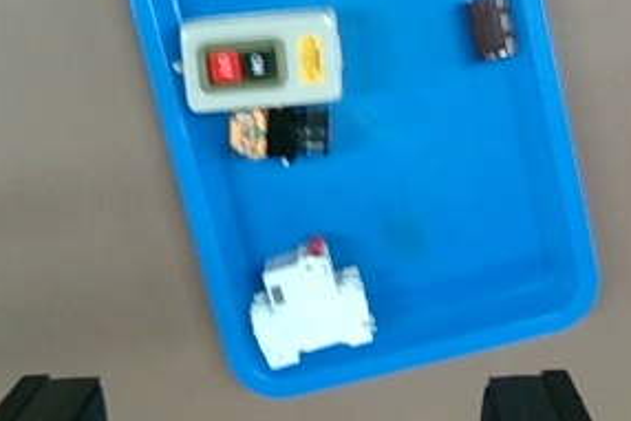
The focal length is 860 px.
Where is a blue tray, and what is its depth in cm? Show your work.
Location: (446, 188)
Edges: (177, 174), (559, 81)
Apparent span = √((559 − 177)² + (174 − 81)²) = 393 px
True span ≈ 26.2 cm
Distance = focal length × true span / apparent span = 860 × 26.2 / 393 = 57.3 cm
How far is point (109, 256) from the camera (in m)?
0.606
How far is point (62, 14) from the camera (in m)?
0.582
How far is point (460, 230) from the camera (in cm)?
61.2
